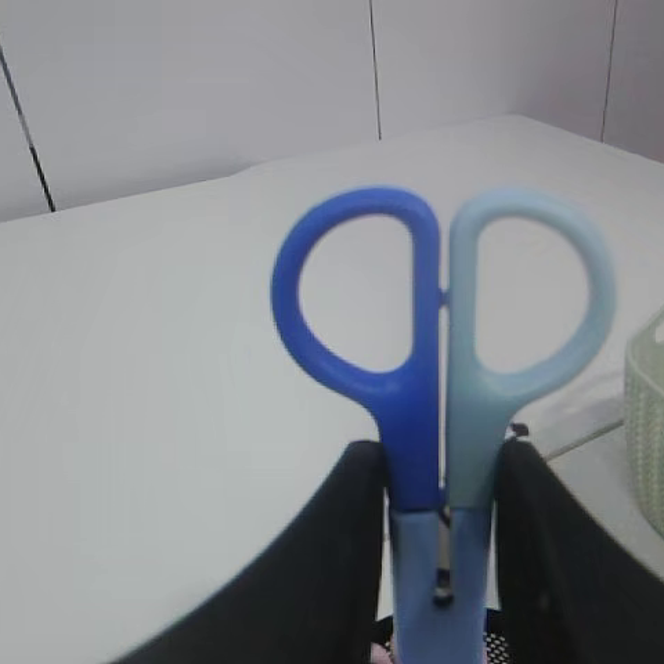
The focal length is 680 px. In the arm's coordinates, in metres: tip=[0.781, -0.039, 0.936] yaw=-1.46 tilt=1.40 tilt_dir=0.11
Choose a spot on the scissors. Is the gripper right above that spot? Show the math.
Scissors: at (400, 400)
Going straight down, the gripper lands at: (441, 489)
Offset right in the image ≈ -0.007 m
Offset up in the image ≈ -0.001 m
Image right, in the arm's axes = (cos(yaw), sin(yaw)) = (cos(-1.46), sin(-1.46)) = (0.111, -0.994)
Image up, in the arm's axes = (-sin(yaw), cos(yaw)) = (0.994, 0.111)
Move = offset right × image right + offset up × image up = -0.007 × (0.111, -0.994) + (-0.001) × (0.994, 0.111) = (-0.002, 0.007) m
Target = tip + move = (0.781, -0.039) + (-0.002, 0.007) = (0.779, -0.032) m
Distance to move = √((-0.002)² + 0.007²) = 0.007 m
Lined up (within 0.02 m)? 0.007 < 0.02, so yes
